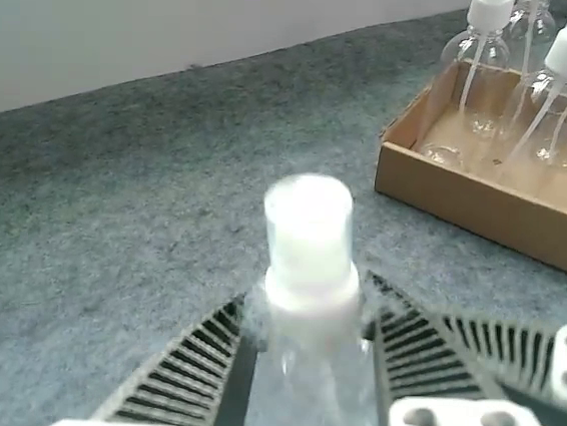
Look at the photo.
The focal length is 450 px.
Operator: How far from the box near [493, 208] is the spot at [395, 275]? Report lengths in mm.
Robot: 71
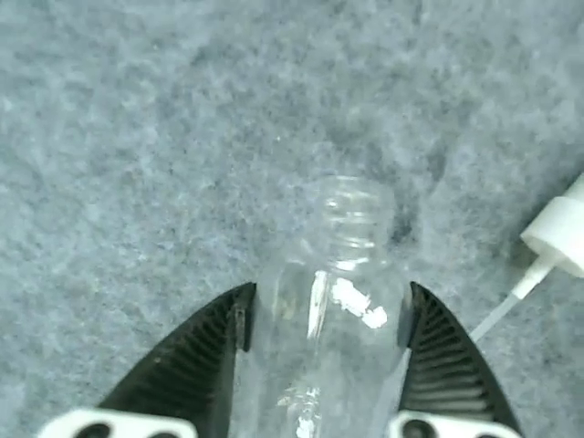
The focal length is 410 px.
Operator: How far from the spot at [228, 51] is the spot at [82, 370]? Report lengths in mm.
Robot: 117
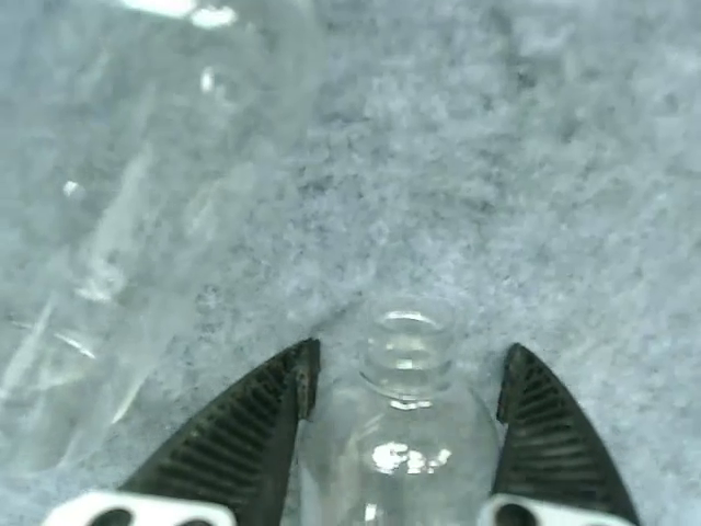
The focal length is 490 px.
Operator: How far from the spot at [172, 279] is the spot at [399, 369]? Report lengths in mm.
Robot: 55
